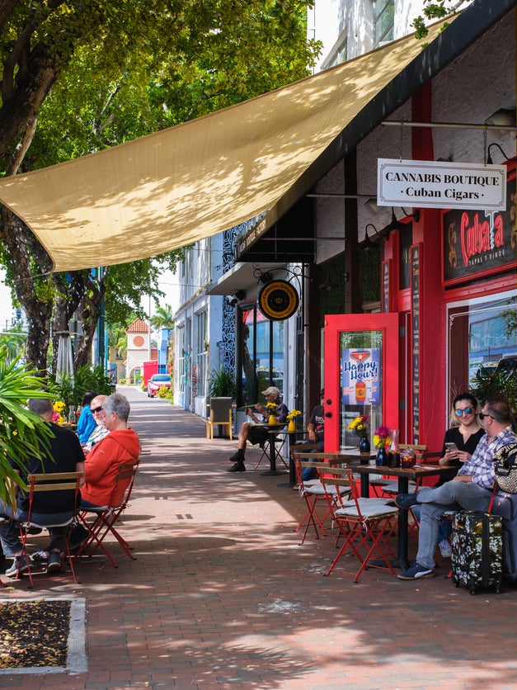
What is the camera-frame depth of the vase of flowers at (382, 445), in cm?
823.4
